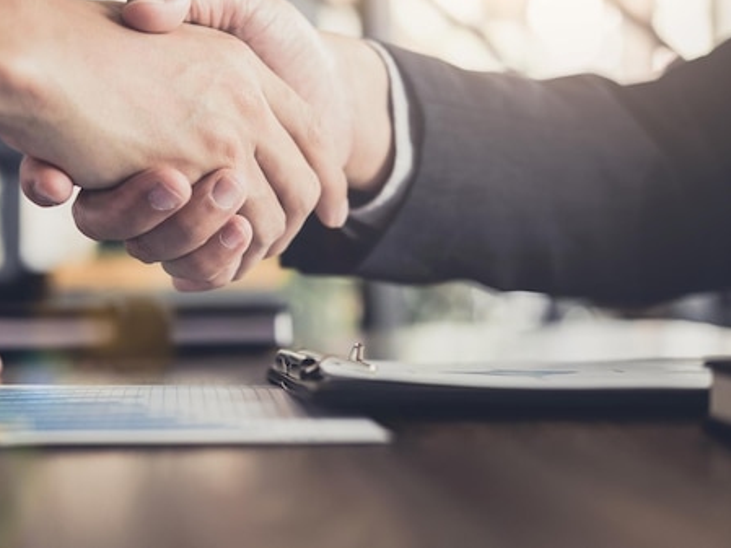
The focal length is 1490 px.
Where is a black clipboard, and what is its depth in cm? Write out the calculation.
Location: (495, 386)
Edges: (267, 376), (707, 389)
Span in pixels = √((707 − 267)² + (389 − 376)²) = 440 px
Actual span ≈ 21.9 cm
Depth = focal length × actual span ÷ span in pixels = 1490 × 21.9 ÷ 440 = 74.2 cm
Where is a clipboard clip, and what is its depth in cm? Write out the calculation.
Location: (315, 361)
Edges: (274, 366), (373, 365)
Span in pixels = √((373 − 274)² + (366 − 365)²) = 99 px
Actual span ≈ 5.1 cm
Depth = focal length × actual span ÷ span in pixels = 1490 × 5.1 ÷ 99 = 76.8 cm
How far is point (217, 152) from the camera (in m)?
1.03
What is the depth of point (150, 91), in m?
0.99
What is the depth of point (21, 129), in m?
0.94
